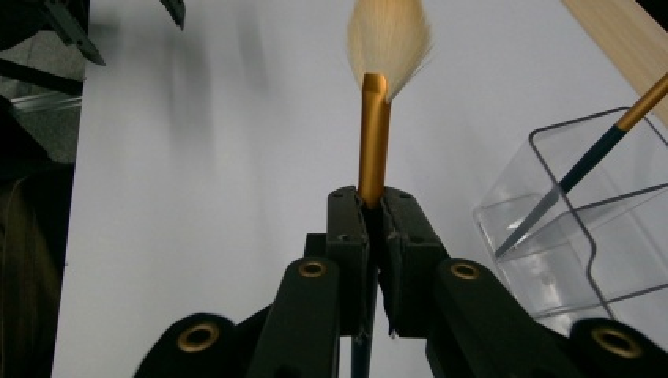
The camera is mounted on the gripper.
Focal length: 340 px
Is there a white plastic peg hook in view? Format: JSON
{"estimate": false}
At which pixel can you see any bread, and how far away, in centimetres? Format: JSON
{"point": null, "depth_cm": null}
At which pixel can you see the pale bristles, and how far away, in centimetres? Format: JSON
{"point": [389, 37], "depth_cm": 9}
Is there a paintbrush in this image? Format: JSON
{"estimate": true}
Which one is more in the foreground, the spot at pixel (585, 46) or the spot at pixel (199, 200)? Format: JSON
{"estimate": "spot at pixel (199, 200)"}
